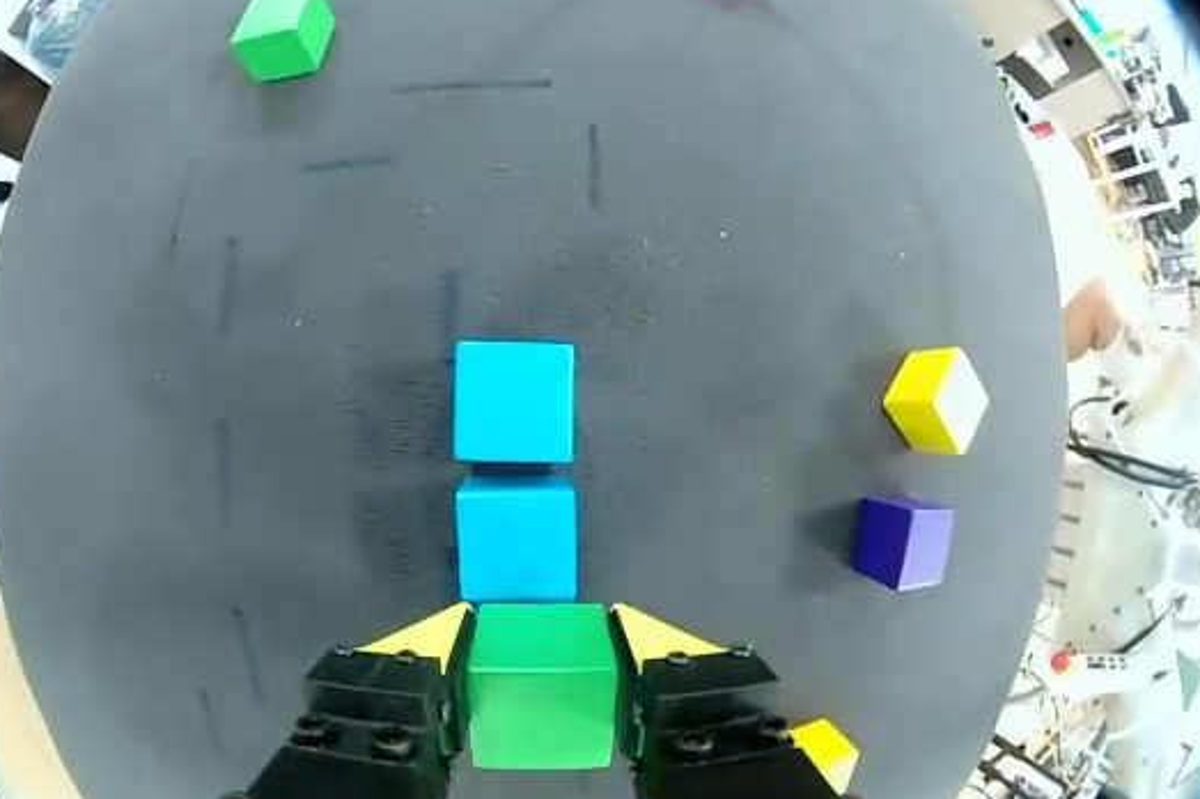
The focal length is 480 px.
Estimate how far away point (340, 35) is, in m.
0.139
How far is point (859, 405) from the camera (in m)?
0.158
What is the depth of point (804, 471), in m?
0.157
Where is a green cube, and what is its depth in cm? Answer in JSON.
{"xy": [542, 660], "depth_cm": 9.1}
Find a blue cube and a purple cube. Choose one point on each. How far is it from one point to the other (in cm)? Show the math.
Blue cube: at (515, 522), depth ≈ 12.1 cm
Purple cube: at (902, 533), depth ≈ 13.4 cm
Offset in the image plane ≈ 13.6 cm
Depth offset = 13.4 − 12.1 = 1.3 cm
Total distance = √(offset in the image plane² + depth offset²) = √(13.6² + 1.3²) = 13.7 cm
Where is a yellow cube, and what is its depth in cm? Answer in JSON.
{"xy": [934, 400], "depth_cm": 12.9}
